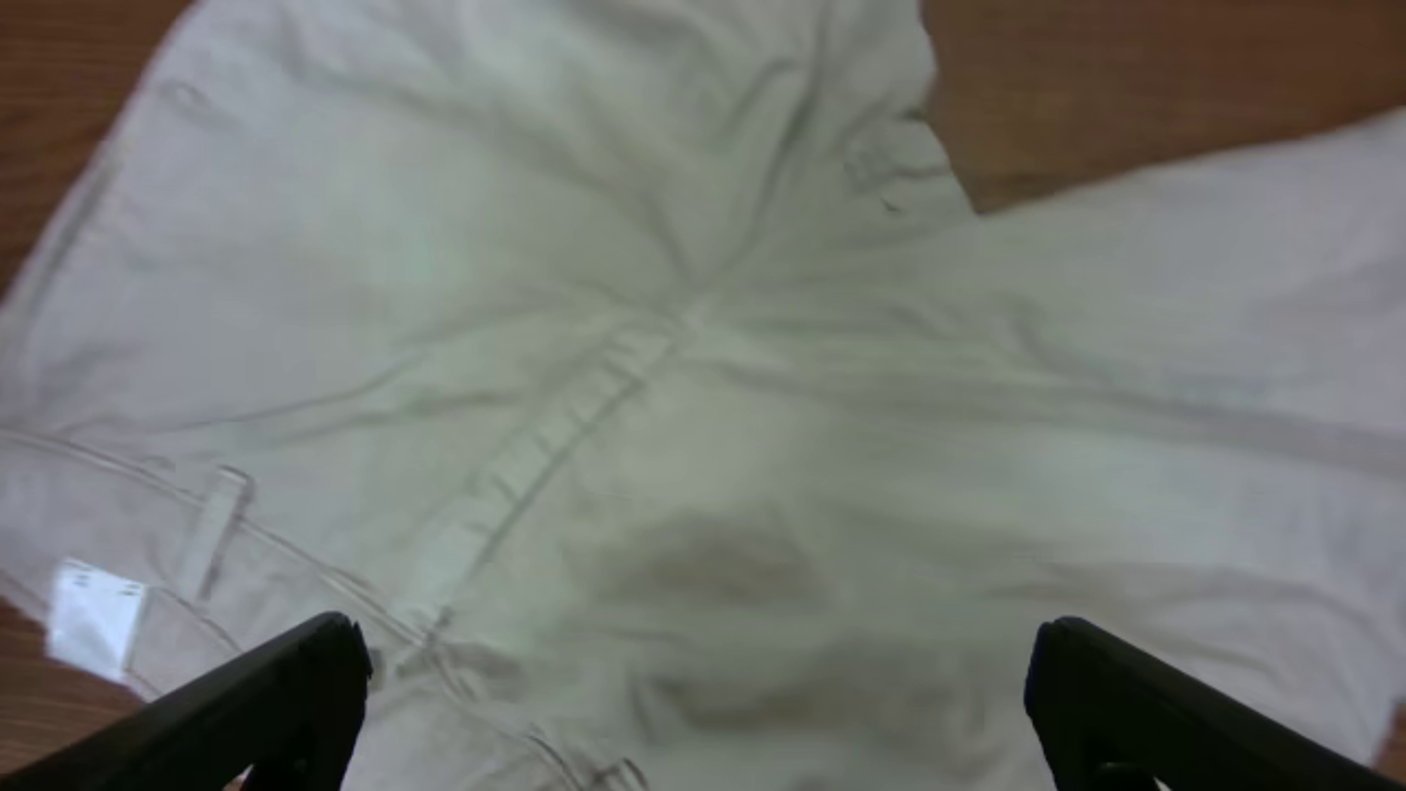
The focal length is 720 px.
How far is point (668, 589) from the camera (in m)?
0.270
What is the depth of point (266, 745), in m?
0.075
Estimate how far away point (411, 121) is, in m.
0.305
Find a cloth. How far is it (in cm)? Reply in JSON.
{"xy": [699, 427], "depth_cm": 27.8}
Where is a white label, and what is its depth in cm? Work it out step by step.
Pixel: (95, 611)
Edges: (77, 666), (104, 573)
Apparent size = sqrt((104 - 77)^2 + (666 - 573)^2) = 97 px
Real size: about 3.7 cm
Distance from the camera = focal length * real size / apparent size = 720 * 3.7 / 97 = 27.5 cm
